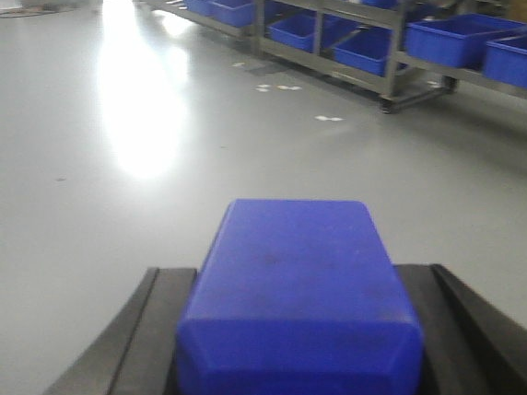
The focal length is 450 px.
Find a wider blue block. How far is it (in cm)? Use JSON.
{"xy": [299, 319], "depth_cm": 8.2}
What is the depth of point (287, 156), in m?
2.271
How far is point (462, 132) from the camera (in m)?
2.570
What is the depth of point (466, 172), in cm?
218.6
